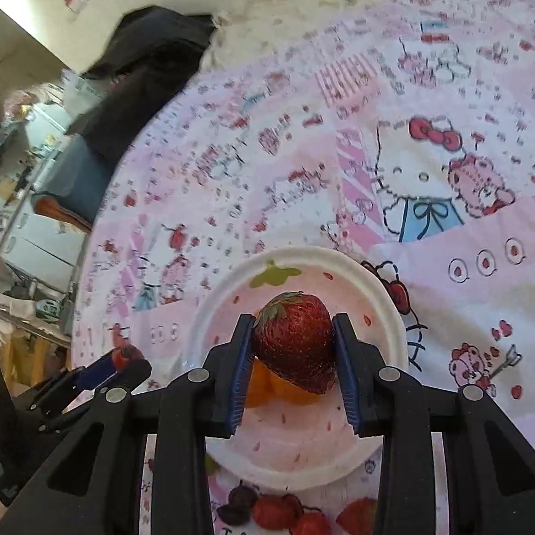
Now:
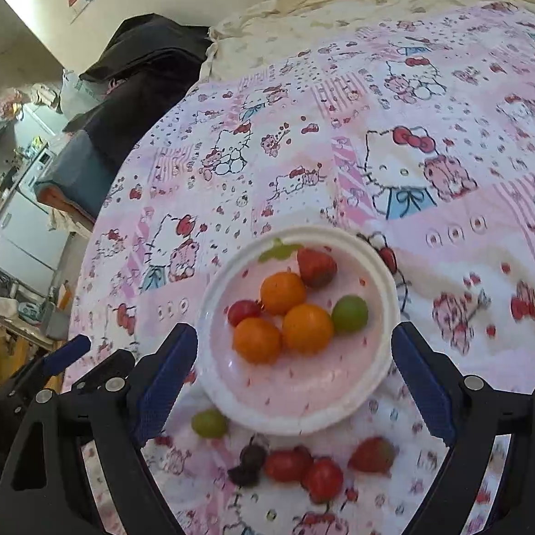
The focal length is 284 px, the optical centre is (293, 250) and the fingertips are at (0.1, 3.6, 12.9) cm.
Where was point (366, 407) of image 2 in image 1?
[361, 469]
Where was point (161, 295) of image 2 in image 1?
[152, 317]
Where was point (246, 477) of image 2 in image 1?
[234, 517]
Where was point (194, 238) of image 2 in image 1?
[186, 254]
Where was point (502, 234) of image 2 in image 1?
out of view
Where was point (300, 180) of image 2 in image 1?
[299, 186]
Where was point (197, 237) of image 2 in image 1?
[189, 252]
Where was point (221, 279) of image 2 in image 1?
[209, 306]
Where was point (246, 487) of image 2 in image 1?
[235, 525]
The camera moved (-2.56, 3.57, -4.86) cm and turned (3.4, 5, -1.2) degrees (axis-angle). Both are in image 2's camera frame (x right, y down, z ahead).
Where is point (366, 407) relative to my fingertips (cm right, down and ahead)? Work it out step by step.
Same point in image 1: (361, 469)
Lens distortion: too large to triangulate
Depth by eye ≈ 19.1 cm
Right of the camera ≈ 5.7 cm
Down from the camera ≈ 12.3 cm
From the fingertips = (right, down, depth) - fingertips = (5.7, 12.3, 19.1) - (0.1, 3.6, 12.9) = (5.6, 8.7, 6.2) cm
Between the fingers? no
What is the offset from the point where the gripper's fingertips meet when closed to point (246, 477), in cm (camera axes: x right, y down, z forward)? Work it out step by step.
Same point in image 1: (234, 517)
Lens distortion: too large to triangulate
Depth by eye ≈ 18.1 cm
Right of the camera ≈ -4.0 cm
Down from the camera ≈ 19.5 cm
From the fingertips = (right, down, depth) - fingertips = (-4.0, 19.5, 18.1) - (0.1, 3.6, 12.9) = (-4.1, 15.9, 5.2) cm
Between the fingers? no
